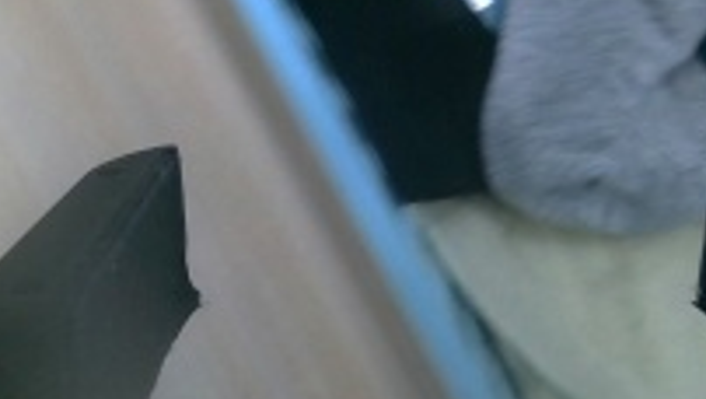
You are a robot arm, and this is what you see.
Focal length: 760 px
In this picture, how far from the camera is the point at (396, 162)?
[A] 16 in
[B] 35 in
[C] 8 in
[C] 8 in
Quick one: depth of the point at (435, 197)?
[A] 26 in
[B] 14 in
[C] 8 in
[C] 8 in
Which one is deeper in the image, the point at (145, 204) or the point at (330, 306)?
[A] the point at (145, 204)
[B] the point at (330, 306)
[B] the point at (330, 306)
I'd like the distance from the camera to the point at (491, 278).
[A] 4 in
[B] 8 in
[B] 8 in
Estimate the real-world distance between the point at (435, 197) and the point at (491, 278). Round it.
1 in
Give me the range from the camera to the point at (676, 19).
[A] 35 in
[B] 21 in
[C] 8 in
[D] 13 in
[C] 8 in
